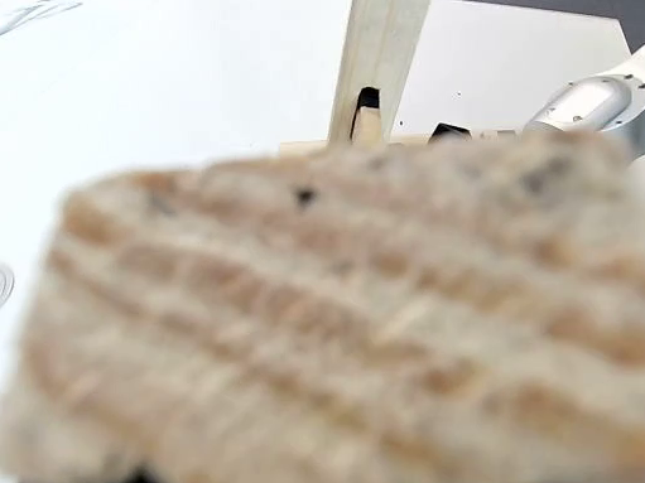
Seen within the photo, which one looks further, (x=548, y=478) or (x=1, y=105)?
(x=1, y=105)

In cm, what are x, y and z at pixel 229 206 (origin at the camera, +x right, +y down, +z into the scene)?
(-1.5, -0.6, 6.2)

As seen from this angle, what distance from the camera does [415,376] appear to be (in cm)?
5.1

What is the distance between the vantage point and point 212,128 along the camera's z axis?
423mm

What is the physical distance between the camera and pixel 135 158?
1.295 feet

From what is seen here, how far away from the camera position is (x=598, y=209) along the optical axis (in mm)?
60

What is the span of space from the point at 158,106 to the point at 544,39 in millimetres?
523

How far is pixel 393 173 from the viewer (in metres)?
0.063

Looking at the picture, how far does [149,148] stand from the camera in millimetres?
404

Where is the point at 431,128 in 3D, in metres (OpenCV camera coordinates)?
(0.120, -0.125, 0.426)

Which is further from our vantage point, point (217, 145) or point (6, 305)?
point (217, 145)

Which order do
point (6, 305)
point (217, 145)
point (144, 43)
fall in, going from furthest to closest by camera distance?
point (144, 43)
point (217, 145)
point (6, 305)

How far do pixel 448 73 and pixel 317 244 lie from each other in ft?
1.673

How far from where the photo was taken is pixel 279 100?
1.492 feet

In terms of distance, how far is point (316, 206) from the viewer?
6.1 centimetres

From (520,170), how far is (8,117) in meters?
0.554

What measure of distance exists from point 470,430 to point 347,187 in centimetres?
3.9

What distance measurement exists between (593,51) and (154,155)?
22.92 inches

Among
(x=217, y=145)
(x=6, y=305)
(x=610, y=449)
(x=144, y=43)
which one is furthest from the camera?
(x=144, y=43)

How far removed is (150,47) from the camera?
52.9cm

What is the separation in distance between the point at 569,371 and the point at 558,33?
2.187 feet

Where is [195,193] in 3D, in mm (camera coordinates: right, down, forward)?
(-22, -8, 66)

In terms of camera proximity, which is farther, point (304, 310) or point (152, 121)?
point (152, 121)
